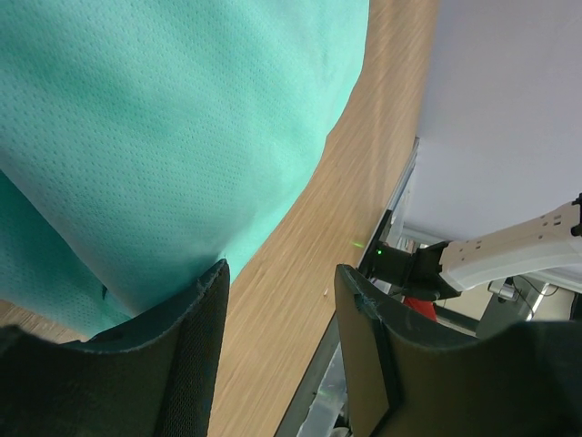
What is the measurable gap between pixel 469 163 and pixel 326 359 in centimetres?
51.5

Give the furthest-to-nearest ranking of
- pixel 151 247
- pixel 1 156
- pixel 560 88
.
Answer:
pixel 560 88
pixel 151 247
pixel 1 156

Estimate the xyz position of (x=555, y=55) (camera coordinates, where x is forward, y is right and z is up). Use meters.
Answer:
(0.552, 0.412, 0.257)

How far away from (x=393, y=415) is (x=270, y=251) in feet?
0.64

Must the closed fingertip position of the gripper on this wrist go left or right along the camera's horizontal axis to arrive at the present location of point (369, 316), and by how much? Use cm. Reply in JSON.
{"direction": "right", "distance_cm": 2.2}

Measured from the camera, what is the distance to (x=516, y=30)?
551 mm

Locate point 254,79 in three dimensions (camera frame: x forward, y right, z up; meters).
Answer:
(0.123, -0.013, 0.049)

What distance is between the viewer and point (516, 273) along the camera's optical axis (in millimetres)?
465

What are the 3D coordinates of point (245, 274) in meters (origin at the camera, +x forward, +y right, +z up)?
(0.237, -0.030, -0.036)

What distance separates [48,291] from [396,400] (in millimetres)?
94

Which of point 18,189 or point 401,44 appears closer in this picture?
point 18,189

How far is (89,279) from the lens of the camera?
0.343 ft

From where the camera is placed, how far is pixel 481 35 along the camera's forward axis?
0.58 meters

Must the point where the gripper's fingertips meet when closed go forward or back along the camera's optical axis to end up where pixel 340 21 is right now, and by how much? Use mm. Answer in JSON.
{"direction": "forward", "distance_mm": 26}

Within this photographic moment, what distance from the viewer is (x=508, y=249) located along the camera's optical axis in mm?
453

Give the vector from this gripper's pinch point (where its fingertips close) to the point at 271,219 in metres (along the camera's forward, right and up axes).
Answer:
(0.026, -0.007, 0.019)

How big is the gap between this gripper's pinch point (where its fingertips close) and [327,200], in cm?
20.2

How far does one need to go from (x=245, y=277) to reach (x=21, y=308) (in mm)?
141

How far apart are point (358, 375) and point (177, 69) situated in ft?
0.32

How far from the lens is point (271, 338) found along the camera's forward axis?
318 mm

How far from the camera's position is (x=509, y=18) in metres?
0.54

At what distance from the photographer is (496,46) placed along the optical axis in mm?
579

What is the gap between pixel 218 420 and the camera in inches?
10.51

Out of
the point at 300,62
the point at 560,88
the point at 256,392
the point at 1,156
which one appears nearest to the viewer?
the point at 1,156

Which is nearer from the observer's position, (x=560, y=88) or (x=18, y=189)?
(x=18, y=189)

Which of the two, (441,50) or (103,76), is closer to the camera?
(103,76)
